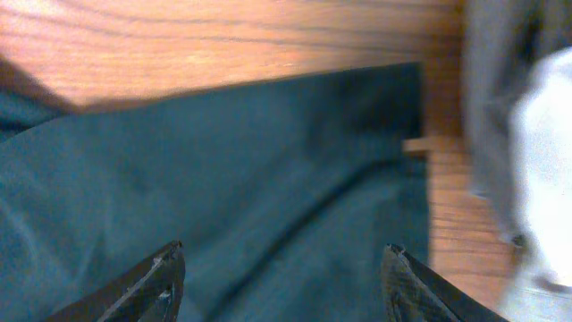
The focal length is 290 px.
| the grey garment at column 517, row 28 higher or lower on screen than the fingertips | Higher. |
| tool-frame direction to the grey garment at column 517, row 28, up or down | Up. |
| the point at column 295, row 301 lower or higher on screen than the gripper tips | Lower. |
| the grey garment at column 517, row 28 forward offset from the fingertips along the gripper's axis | 6 cm. |
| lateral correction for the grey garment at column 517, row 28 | 9 cm right. |
